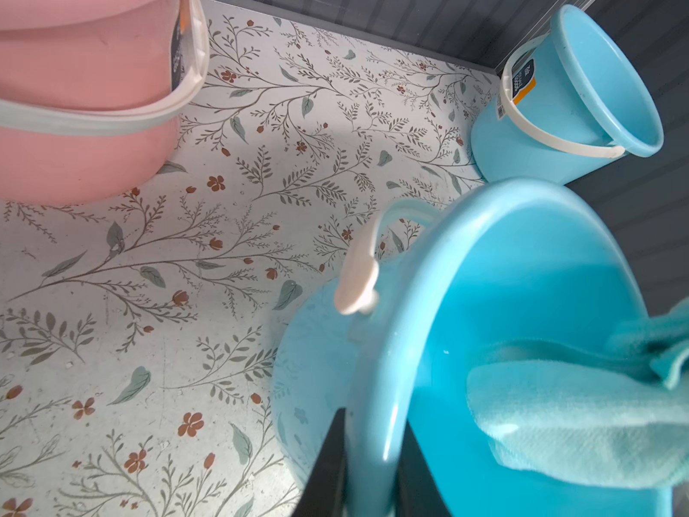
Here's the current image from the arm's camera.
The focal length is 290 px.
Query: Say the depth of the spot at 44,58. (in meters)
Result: 0.134
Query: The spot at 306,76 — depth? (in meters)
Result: 0.387
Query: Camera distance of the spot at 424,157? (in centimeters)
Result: 43.0
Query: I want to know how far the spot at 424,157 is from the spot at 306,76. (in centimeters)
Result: 19.4
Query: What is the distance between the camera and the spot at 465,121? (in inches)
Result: 19.9
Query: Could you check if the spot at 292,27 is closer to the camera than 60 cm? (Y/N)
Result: Y.
